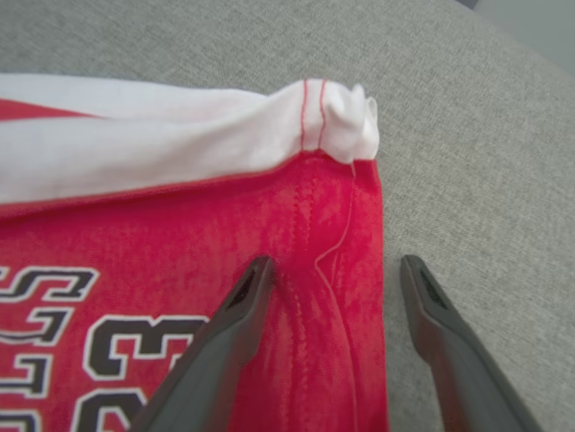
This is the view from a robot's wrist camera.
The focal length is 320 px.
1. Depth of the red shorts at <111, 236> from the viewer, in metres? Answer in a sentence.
The camera is 0.100m from the red shorts at <111, 236>.
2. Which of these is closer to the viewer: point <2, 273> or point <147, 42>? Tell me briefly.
Going with point <2, 273>.
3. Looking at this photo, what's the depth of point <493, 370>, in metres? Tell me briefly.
Around 0.058m.
